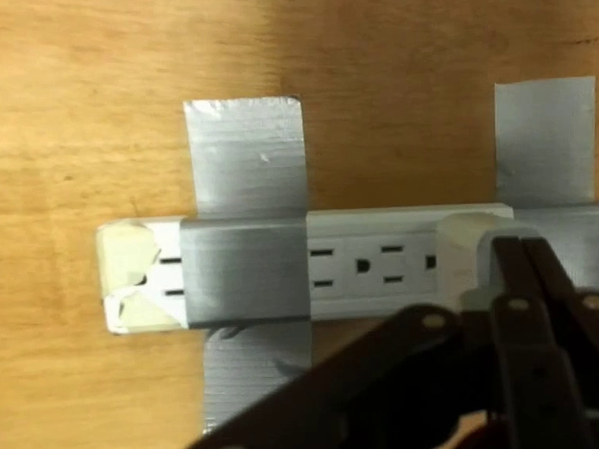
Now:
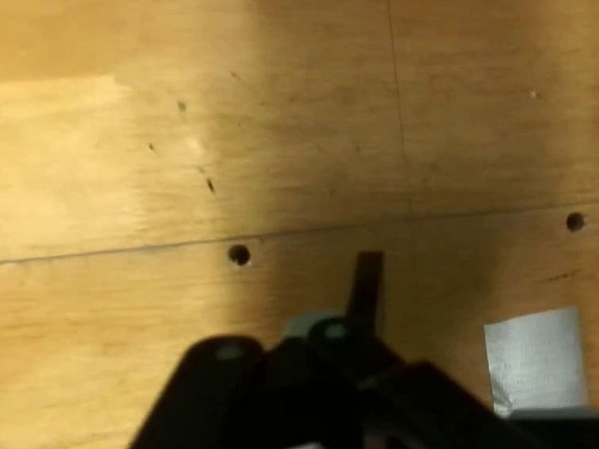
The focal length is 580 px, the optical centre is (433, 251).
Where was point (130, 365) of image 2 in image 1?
[105, 75]
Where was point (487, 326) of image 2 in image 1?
[498, 86]
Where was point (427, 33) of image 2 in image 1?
out of view
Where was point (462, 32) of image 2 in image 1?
out of view
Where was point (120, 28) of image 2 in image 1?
out of view
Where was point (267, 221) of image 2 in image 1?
out of view
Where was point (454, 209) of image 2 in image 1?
out of view
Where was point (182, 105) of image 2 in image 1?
out of view
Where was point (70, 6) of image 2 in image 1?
out of view
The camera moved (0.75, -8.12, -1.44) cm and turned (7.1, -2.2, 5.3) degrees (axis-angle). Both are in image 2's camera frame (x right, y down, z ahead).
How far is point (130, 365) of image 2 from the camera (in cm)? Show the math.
In image 1: (105, 75)
Lens distortion: small
With the camera's turn undone = (105, 75) rotated by (-7.1, 2.2, -5.3) degrees = (131, 182)
Disparity in y = 182 - 365 = -183 px
Pixels from centre = 182 - 251 = -69 px
Depth = (focal length * move down - pixels from centre * move ahead) / disparity = (580 * (-8.12) - (-69) * (-1.44)) / (-183) = (-4709.6 - 99.36) / (-183) = -4808.96 / (-183) = 26.3 cm
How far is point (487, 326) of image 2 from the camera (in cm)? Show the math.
In image 1: (498, 86)
Lens distortion: small
With the camera's turn undone = (498, 86) rotated by (-7.1, 2.2, -5.3) degrees = (507, 155)
Disparity in y = 155 - 326 = -171 px
Pixels from centre = 155 - 251 = -96 px
Depth = (focal length * move down - pixels from centre * move ahead) / disparity = (580 * (-8.12) - (-96) * (-1.44)) / (-171) = (-4709.6 - 138.24) / (-171) = -4847.84 / (-171) = 28.3 cm
